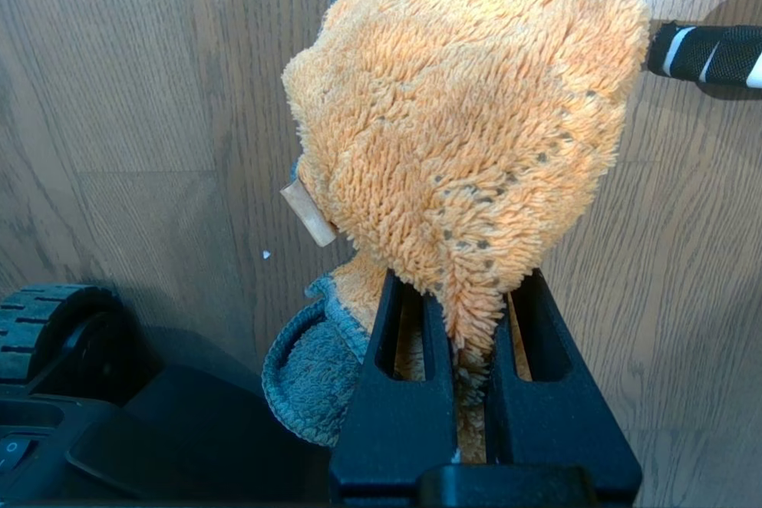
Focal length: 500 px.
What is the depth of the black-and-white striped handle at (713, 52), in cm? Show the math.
True size ≈ 3.3 cm
Opposite edges: (712, 83), (715, 26)
Apparent size = √((715 - 712)² + (83 - 26)²) = 57 px
Depth = focal length × true size / apparent size = 500 × 3.3 / 57 = 28.9 cm
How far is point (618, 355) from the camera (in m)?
0.494
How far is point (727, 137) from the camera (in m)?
0.399
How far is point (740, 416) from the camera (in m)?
0.529
